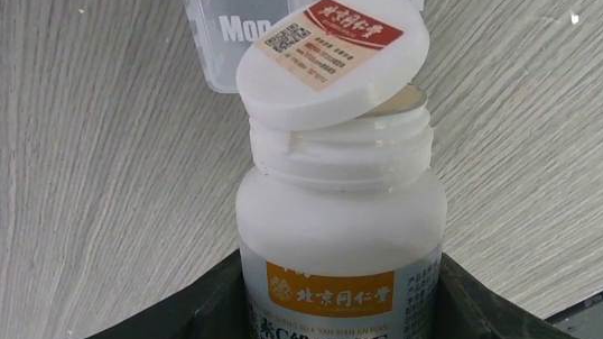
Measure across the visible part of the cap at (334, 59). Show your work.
True size ~ 3.6 cm
Endpoints: (245, 103), (421, 18)
Size in pixels = sqrt((421 - 245)**2 + (103 - 18)**2) = 195 px
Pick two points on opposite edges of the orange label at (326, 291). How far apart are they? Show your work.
True size ~ 2.6 cm
Endpoints: (268, 287), (393, 297)
Size in pixels = sqrt((393 - 268)**2 + (297 - 287)**2) = 125 px
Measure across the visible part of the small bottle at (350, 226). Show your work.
True size ~ 4.5 cm
Endpoints: (238, 226), (444, 226)
Size in pixels = 444 - 238 = 206 px
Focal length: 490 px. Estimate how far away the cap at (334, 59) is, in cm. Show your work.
Depth = focal length * true size / size in pixels = 490 * 3.6 / 195 = 9.0 cm
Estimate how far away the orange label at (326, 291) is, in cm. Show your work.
Depth = focal length * true size / size in pixels = 490 * 2.6 / 125 = 10.2 cm
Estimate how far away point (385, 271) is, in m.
0.098
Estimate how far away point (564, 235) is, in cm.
21.0
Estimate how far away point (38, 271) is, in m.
0.259
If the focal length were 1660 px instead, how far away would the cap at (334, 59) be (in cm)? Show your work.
Depth = focal length * true size / size in pixels = 1660 * 3.6 / 195 = 30.6 cm
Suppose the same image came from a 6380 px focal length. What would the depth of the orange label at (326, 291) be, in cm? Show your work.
Depth = focal length * true size / size in pixels = 6380 * 2.6 / 125 = 132.7 cm
